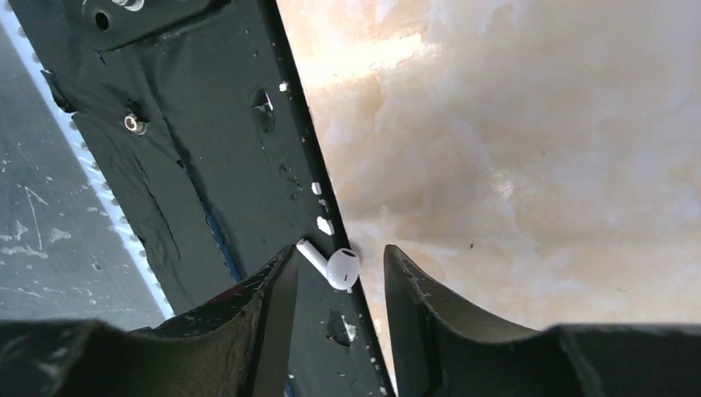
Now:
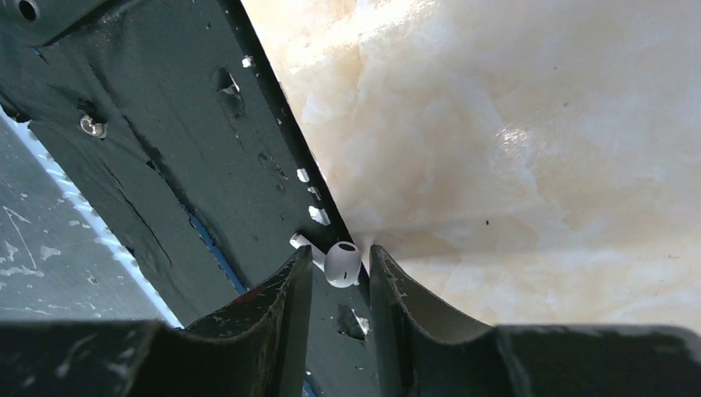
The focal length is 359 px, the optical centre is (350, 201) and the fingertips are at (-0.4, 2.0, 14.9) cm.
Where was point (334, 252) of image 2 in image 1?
[337, 256]
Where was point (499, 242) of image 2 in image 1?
[480, 264]
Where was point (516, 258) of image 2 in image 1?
[493, 280]
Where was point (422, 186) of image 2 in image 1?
[420, 209]
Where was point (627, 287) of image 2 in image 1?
[584, 314]
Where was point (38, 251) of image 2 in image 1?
[48, 232]
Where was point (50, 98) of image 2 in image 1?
[100, 95]
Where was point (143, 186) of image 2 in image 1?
[168, 182]
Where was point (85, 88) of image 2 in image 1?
[135, 91]
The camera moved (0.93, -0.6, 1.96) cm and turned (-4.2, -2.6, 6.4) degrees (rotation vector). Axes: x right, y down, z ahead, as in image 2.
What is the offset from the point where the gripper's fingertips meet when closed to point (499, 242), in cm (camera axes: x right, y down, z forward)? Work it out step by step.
Same point in image 1: (480, 264)
Lens distortion: small
With the camera's turn undone = (480, 264) rotated by (4.2, 2.6, -6.4) degrees = (502, 222)
Disparity in y = 222 - 242 = -20 px
Pixels from centre = 222 - 201 = 21 px
Depth = (focal length * move down - pixels from centre * move ahead) / disparity = (359 * (-0.6) - 21 * 1.96) / (-20) = (-215.4 - 41.16) / (-20) = -256.56 / (-20) = 12.8 cm
Right of the camera = (x - centre x) * depth / focal length = (499 - 350) * 12.8 / 359 = 5.3 cm
Down from the camera = (y - centre y) * depth / focal length = (242 - 201) * 12.8 / 359 = 1.5 cm
From the fingertips = (right, down, depth) - fingertips = (5.3, 1.5, 12.8) - (-0.4, 2.0, 14.9) = (5.7, -0.5, -2.1) cm
Between the fingers? no
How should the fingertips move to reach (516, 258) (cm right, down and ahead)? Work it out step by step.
Same point in image 1: (493, 280)
Lens distortion: small
With the camera's turn undone = (493, 280) rotated by (4.2, 2.6, -6.4) degrees = (517, 237)
Disparity in y = 237 - 258 = -21 px
Pixels from centre = 237 - 201 = 36 px
Depth = (focal length * move down - pixels from centre * move ahead) / disparity = (359 * (-0.6) - 36 * 1.96) / (-21) = (-215.4 - 70.56) / (-21) = -285.96 / (-21) = 13.6 cm
Right of the camera = (x - centre x) * depth / focal length = (516 - 350) * 13.6 / 359 = 6.3 cm
Down from the camera = (y - centre y) * depth / focal length = (258 - 201) * 13.6 / 359 = 2.2 cm
From the fingertips = (right, down, depth) - fingertips = (6.3, 2.2, 13.6) - (-0.4, 2.0, 14.9) = (6.7, 0.2, -1.3) cm
Between the fingers? no
